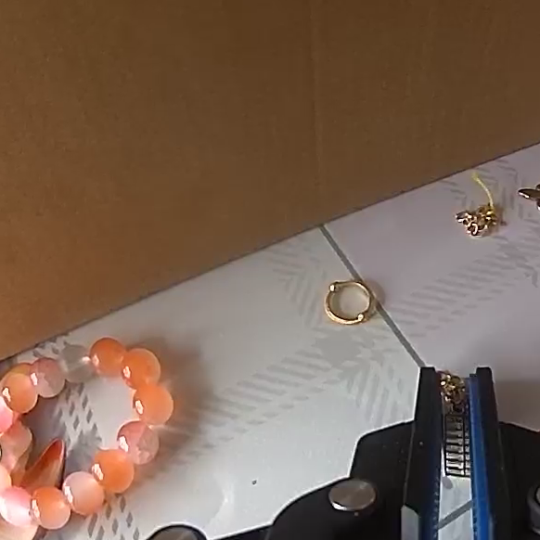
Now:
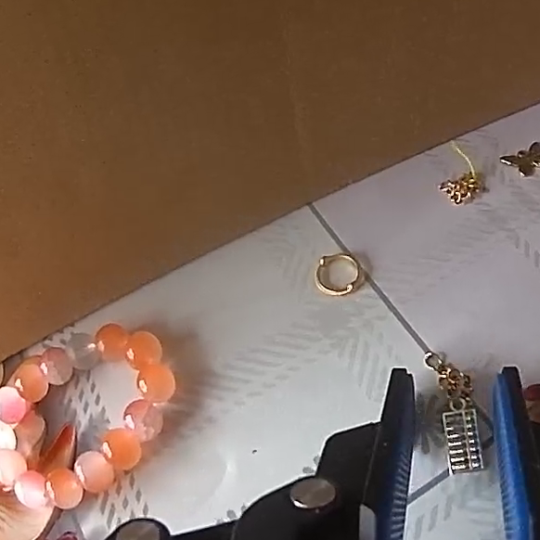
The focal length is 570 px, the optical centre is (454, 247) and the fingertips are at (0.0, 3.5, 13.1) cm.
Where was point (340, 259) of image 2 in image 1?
[352, 287]
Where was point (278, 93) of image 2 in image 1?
[302, 110]
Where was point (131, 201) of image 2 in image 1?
[138, 213]
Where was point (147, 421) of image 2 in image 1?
[141, 444]
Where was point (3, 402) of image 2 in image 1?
out of view
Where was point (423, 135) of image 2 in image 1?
[442, 162]
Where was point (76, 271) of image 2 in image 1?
[74, 281]
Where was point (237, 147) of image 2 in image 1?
[254, 164]
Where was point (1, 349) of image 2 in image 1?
out of view
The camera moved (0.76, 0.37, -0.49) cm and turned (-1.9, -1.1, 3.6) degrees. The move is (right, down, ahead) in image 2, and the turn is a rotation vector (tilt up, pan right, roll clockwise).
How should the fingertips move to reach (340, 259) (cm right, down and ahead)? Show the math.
Match in image 1: (352, 287)
Lens distortion: small
Corrected for the turn = (352, 287) rotated by (1.9, 1.1, -3.6) degrees = (366, 274)
Parallax in x = 366 − 340 = 26 px
Pixels from centre = 366 − 454 = -88 px
Depth = (focal length × move right − pixels from centre × move ahead) ÷ parallax = (570 × 0.76 − (-88) × (-0.49)) ÷ 26 = (433.2 − 43.12) ÷ 26 = 390.08 ÷ 26 = 15.0 cm
Right of the camera = (x − centre x) × depth ÷ focal length = (340 − 454) × 15.0 ÷ 570 = -3.0 cm
Down from the camera = (y − centre y) × depth ÷ focal length = (259 − 247) × 15.0 ÷ 570 = 0.3 cm
From the fingertips = (right, down, depth) − fingertips = (-3.0, 0.3, 15.0) − (0.0, 3.5, 13.1) = (-3.0, -3.2, 1.9) cm
Between the fingers? no
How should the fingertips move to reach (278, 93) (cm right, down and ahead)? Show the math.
Match in image 1: (302, 110)
Lens distortion: too large to triangulate
Depth by eye ≈ 12.6 cm
Right of the camera ≈ -4.1 cm
Down from the camera ≈ -3.6 cm
From the fingertips = (right, down, depth) − fingertips = (-4.1, -3.6, 12.6) − (0.0, 3.5, 13.1) = (-4.1, -7.1, -0.5) cm
Between the fingers? no
